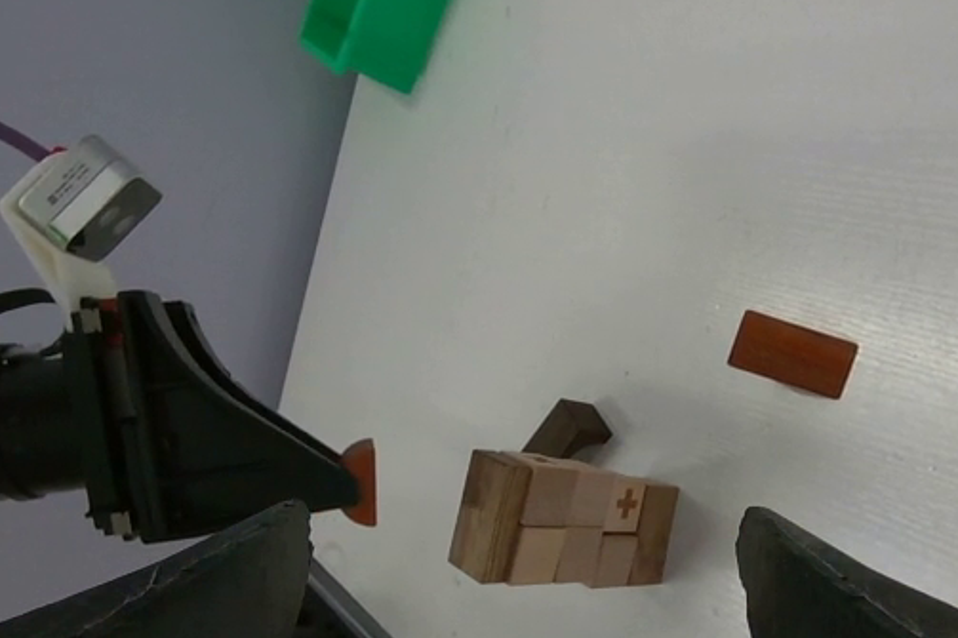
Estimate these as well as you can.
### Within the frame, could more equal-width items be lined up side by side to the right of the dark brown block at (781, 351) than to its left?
no

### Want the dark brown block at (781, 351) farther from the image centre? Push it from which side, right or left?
left

